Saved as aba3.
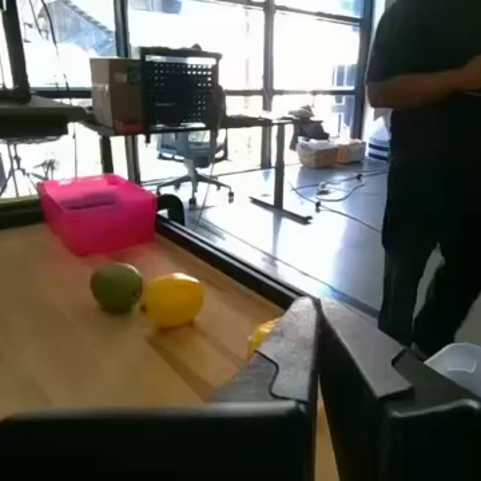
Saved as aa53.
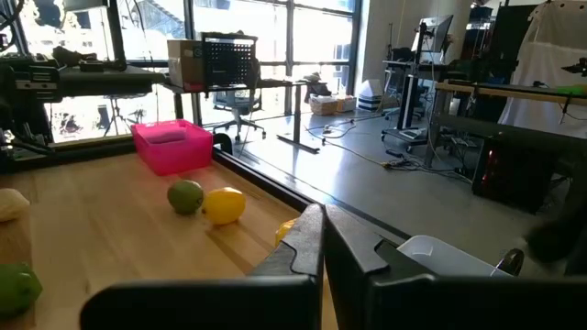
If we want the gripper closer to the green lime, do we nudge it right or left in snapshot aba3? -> Left.
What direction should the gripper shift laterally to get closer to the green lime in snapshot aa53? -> Left.
